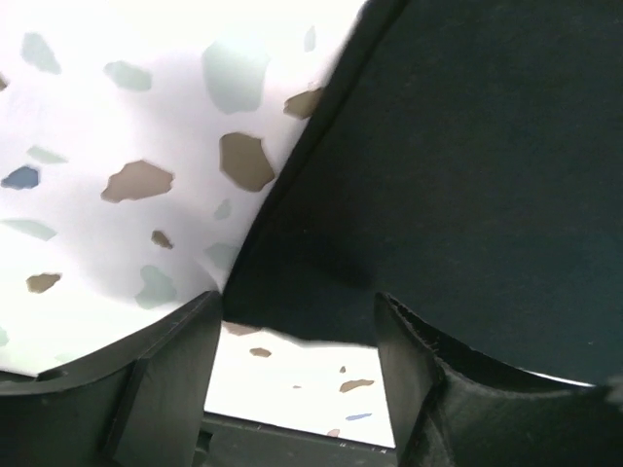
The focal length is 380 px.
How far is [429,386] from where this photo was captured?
77 millimetres

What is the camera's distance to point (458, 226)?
0.146 meters

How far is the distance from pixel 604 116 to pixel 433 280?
8.4cm

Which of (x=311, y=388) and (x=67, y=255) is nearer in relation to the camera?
(x=67, y=255)

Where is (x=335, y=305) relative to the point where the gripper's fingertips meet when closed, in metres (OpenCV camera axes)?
(0.016, 0.004, 0.012)

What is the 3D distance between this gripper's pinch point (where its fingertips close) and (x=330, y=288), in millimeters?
15

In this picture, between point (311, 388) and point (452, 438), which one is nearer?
point (452, 438)

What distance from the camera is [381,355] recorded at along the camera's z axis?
13.1 cm

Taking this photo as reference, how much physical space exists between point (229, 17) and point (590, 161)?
0.133 m

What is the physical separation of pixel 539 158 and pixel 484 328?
9.1 cm

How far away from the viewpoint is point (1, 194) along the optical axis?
0.362 ft

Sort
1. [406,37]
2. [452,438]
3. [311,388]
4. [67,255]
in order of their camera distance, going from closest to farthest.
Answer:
[452,438] → [406,37] → [67,255] → [311,388]

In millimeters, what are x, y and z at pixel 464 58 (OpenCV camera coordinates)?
(43, -52, 109)

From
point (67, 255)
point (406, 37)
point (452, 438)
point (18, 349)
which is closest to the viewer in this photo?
point (452, 438)

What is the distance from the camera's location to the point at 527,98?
119 mm

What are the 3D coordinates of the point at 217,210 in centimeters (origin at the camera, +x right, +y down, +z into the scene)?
(-3.3, -0.9, 12.6)

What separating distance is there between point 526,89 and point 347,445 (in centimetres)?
21.6

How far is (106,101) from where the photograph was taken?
101 millimetres

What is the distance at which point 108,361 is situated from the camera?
0.262 ft

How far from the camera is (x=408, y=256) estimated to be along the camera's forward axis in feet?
0.494

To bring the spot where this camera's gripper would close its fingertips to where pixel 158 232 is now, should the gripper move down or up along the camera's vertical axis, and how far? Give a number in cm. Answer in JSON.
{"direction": "up", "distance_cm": 2.6}

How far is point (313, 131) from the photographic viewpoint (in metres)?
0.115

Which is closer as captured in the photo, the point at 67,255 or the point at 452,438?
the point at 452,438

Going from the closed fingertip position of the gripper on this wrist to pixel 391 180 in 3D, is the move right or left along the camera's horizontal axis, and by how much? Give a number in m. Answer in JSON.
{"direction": "right", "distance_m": 0.033}

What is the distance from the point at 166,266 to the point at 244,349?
0.183 feet

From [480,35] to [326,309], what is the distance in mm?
112

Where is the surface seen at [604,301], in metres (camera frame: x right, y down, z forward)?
(0.146, 0.033, 0.191)
